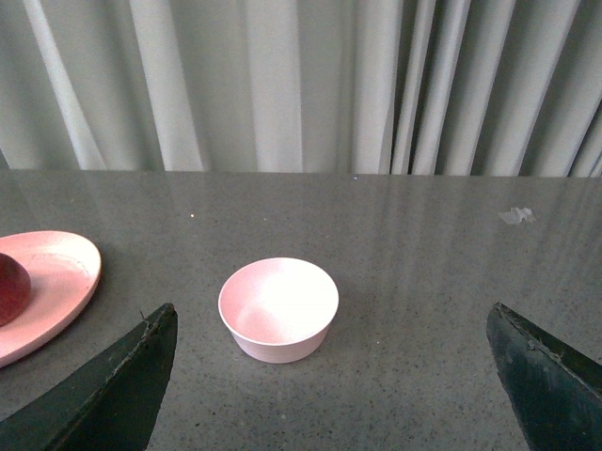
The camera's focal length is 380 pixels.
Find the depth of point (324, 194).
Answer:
Somewhere near 663 millimetres.
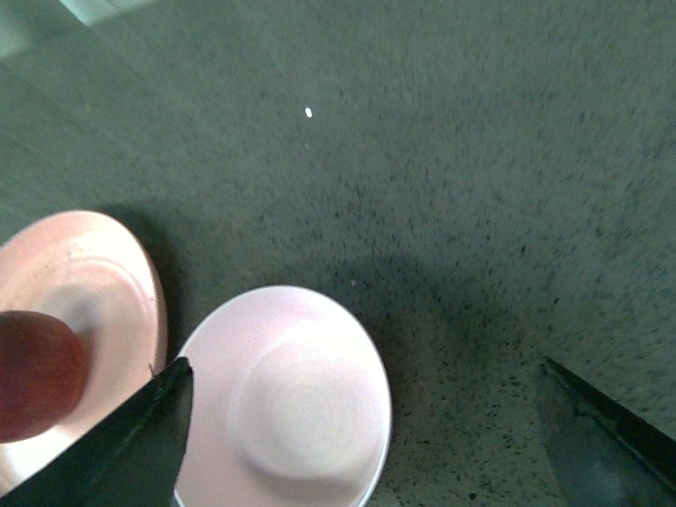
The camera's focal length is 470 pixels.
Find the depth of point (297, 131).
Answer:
Somewhere near 348 millimetres.
